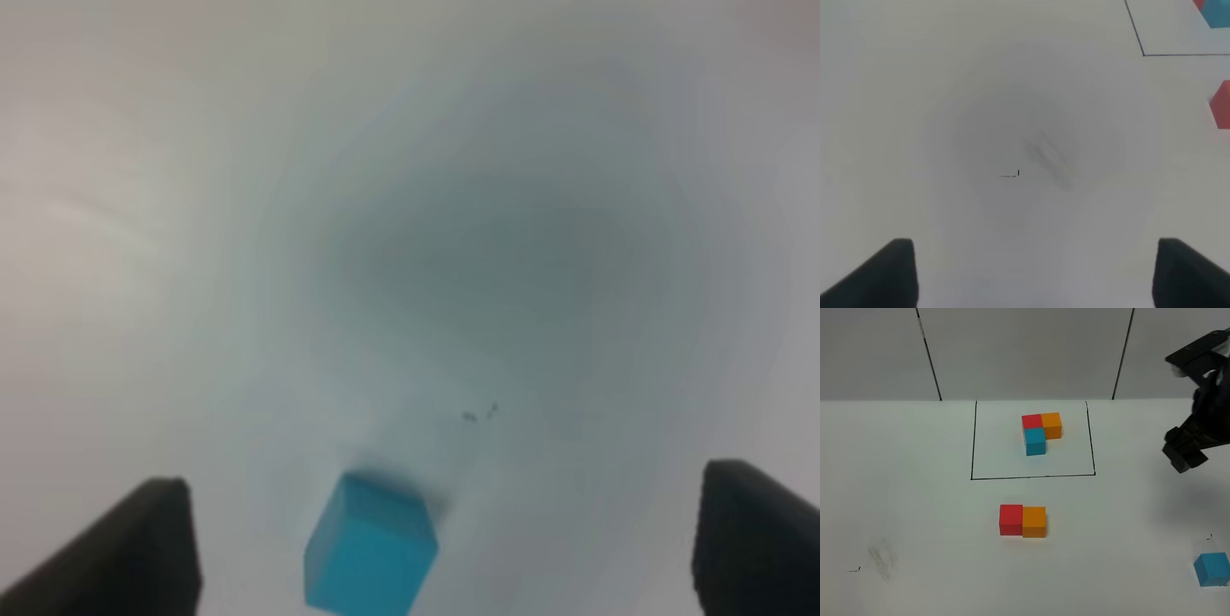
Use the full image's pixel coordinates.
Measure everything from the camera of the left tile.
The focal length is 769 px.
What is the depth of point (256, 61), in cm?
28.9
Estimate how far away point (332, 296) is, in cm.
31.3
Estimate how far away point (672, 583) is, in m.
0.366
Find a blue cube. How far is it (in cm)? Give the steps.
Position in the image: (371, 546)
Edges: (317, 525), (426, 576)
Size in the image = sqrt((426 - 317)^2 + (576 - 525)^2) = 120 px
Real size: about 5.1 cm
Distance = focal length * real size / size in the image = 769 * 5.1 / 120 = 32.7 cm
